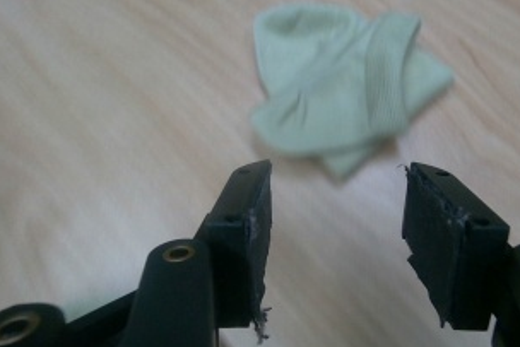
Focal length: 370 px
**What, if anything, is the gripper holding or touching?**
The gripper is not holding anything, as its jaws are open with nothing between them.

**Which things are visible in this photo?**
A pale green, sock-like fabric item and the black jaws of a gripper are visible above a light wood-grain surface.

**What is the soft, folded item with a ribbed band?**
It appears to be a sock.

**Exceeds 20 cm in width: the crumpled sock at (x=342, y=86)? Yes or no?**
no

